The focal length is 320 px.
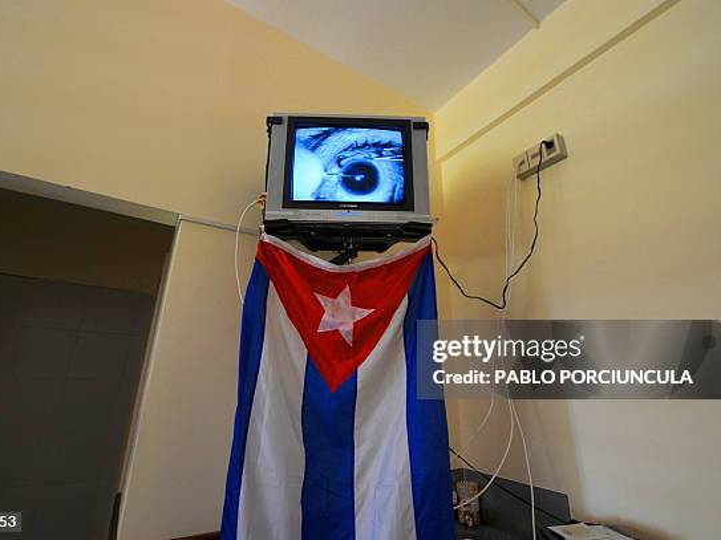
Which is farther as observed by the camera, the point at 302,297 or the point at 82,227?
the point at 82,227

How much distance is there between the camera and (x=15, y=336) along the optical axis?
1.82 meters

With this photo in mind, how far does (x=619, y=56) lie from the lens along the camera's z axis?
4.06 ft

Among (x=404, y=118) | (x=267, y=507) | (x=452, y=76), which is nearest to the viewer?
(x=267, y=507)

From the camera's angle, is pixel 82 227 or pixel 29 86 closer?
pixel 29 86

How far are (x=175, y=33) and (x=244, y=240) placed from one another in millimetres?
915

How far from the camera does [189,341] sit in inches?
41.4

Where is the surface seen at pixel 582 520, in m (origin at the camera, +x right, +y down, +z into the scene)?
(0.68, 0.78, 1.04)

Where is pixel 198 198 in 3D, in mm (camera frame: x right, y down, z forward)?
(-610, -268, 1181)

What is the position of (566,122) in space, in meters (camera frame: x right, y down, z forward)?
(0.82, -0.59, 1.35)

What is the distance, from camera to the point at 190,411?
3.30 ft

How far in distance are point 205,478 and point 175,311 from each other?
0.53m

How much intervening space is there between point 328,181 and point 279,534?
1015 mm

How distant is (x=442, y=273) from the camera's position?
1711 millimetres

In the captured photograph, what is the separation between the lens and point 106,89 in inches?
43.1

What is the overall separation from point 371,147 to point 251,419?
941 millimetres

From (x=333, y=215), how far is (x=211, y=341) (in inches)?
23.8

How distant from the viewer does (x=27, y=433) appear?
5.71 feet

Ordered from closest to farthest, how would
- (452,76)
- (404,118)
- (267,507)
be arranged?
(267,507), (404,118), (452,76)

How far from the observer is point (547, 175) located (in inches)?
53.7

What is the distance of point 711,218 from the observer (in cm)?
94

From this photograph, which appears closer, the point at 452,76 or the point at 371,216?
the point at 371,216

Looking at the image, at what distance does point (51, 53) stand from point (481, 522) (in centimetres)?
226
